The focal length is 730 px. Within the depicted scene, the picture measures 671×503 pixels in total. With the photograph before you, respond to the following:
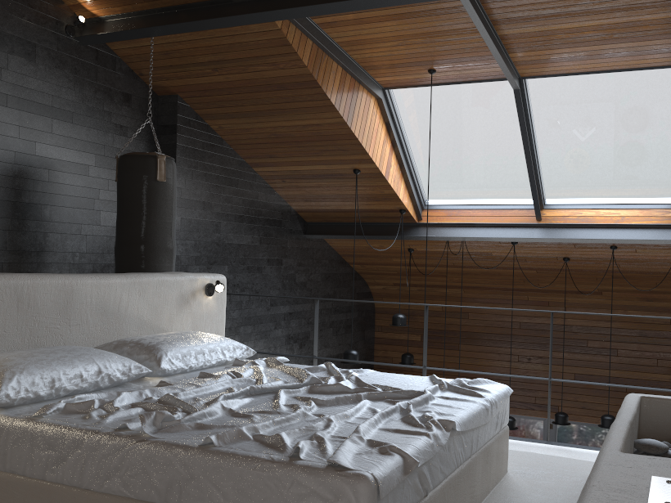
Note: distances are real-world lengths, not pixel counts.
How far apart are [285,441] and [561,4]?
3962 millimetres

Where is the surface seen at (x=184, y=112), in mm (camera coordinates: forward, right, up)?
(6488, -1337, 1232)

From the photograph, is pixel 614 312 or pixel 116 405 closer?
pixel 116 405

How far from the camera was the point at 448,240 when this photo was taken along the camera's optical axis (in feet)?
25.7

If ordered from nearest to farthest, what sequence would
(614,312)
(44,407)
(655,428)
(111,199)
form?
(44,407) < (655,428) < (111,199) < (614,312)

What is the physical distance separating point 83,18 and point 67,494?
4101 millimetres

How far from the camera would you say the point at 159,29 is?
526 centimetres

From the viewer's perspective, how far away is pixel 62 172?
5.48 m

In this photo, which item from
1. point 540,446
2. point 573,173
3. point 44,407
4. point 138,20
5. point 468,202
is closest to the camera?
point 44,407

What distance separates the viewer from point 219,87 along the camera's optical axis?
242 inches

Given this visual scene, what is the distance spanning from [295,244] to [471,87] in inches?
110

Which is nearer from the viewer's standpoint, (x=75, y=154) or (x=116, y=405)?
(x=116, y=405)

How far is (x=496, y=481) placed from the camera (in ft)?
10.8

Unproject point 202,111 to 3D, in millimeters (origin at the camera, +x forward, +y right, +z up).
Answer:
(6606, -1200, 1263)

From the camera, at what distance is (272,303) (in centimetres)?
793

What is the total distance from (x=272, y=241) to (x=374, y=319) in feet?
10.2

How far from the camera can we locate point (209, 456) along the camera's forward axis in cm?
219

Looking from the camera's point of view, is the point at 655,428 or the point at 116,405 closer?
the point at 116,405

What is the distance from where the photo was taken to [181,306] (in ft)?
14.3

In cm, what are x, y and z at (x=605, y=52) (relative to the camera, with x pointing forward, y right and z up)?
(571, 213, 157)

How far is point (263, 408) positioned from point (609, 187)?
17.6ft

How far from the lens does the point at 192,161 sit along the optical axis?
21.7 ft

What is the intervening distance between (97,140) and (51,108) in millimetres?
510
